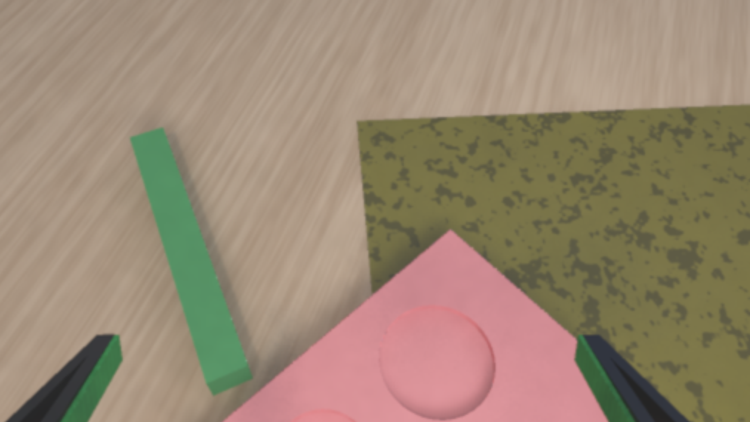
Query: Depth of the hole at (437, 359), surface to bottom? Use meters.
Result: 0.003
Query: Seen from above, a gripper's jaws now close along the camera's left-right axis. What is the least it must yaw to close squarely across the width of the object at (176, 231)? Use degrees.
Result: 29
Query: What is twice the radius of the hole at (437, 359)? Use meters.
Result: 0.040
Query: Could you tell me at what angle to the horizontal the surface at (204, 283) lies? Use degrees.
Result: 0
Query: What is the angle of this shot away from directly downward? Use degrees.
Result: 33
